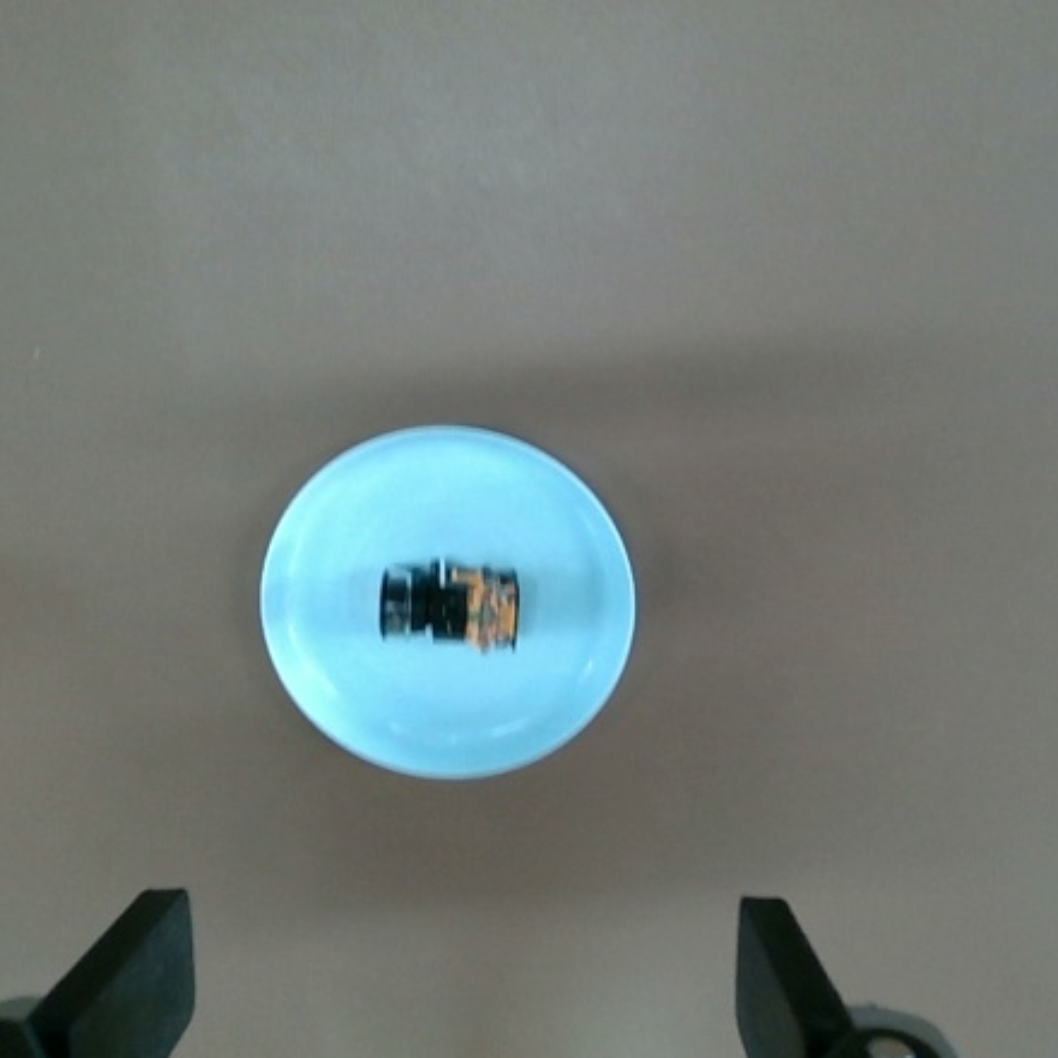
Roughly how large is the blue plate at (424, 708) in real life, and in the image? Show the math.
True size ≈ 18.4 cm
Edges: (263, 602), (633, 602)
Apparent size = 633 − 263 = 370 px
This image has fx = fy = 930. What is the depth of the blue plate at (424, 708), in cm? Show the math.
Distance = focal length × true size / apparent size = 930 × 18.4 / 370 = 46.2 cm
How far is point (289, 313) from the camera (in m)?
0.431
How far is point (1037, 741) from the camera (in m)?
0.518
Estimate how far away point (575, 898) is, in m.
0.542
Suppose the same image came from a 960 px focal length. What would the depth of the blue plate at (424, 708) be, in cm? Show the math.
Distance = focal length × true size / apparent size = 960 × 18.4 / 370 = 47.7 cm
